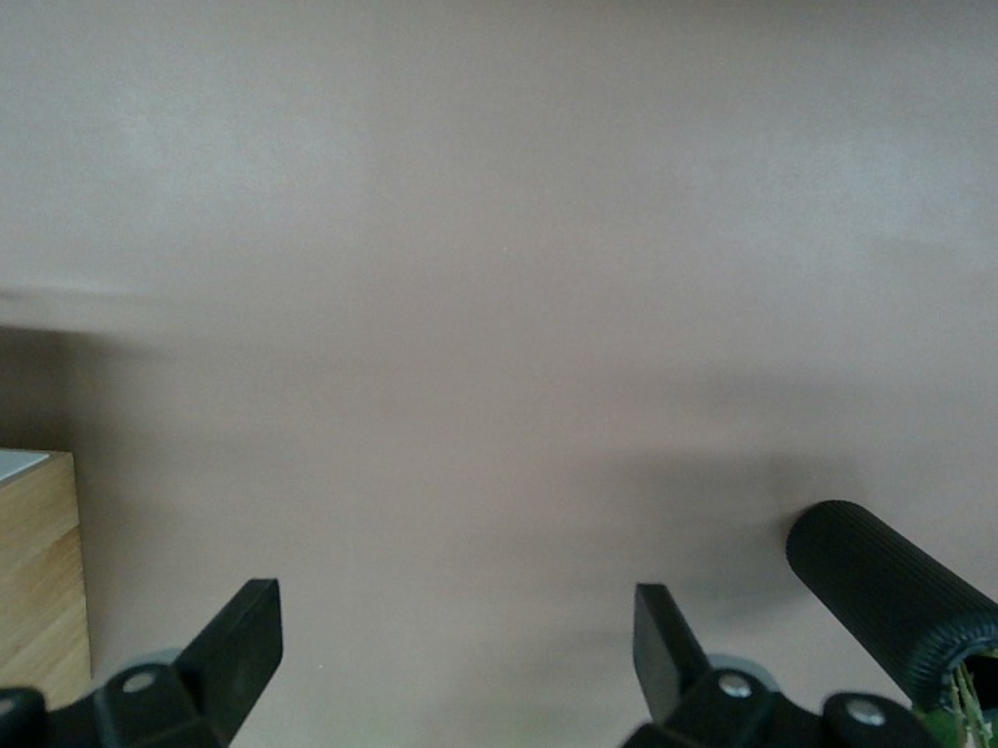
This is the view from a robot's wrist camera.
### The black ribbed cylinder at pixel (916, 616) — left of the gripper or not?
No

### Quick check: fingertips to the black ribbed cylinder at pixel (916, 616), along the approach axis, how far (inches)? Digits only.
10.2

